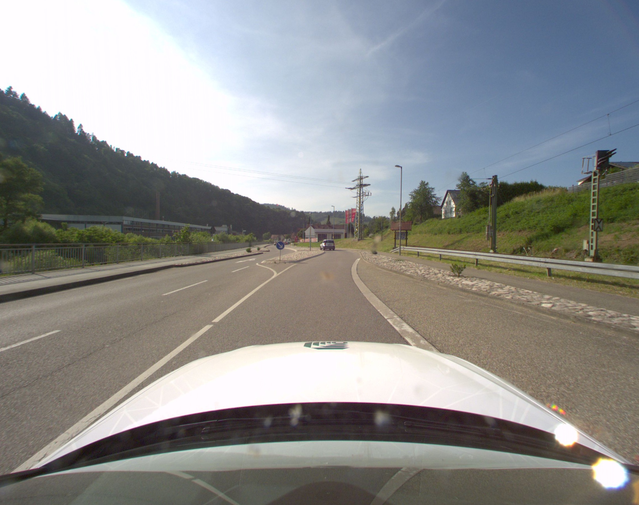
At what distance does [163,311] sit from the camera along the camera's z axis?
19.5 ft

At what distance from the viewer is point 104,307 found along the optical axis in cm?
643

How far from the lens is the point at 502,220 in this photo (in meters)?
35.3

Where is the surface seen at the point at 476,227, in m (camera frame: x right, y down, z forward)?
(24.25, -3.90, 40.91)

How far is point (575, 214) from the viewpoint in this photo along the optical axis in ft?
79.4

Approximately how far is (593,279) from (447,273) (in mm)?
4209

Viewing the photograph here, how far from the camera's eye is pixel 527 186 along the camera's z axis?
192ft

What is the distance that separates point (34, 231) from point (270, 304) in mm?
56160

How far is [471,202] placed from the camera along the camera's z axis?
57507 millimetres

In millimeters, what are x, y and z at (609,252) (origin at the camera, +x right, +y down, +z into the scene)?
(18957, -2, 17245)

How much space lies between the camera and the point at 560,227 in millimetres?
24362

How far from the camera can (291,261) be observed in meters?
18.8

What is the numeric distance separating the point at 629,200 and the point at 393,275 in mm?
23631

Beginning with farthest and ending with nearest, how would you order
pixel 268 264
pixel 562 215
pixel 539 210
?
pixel 539 210 → pixel 562 215 → pixel 268 264

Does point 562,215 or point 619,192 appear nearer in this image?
point 619,192

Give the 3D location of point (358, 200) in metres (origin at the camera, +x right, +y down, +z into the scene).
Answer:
(7.44, -9.69, 50.13)

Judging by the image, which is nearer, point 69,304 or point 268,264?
point 69,304

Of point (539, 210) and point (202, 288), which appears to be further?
point (539, 210)

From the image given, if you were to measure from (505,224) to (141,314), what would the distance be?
40030 millimetres

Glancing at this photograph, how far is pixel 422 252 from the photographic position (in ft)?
77.1

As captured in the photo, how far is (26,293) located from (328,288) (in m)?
8.93

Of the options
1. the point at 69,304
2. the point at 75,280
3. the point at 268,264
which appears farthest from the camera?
the point at 268,264

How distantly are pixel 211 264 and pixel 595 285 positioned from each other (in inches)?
735
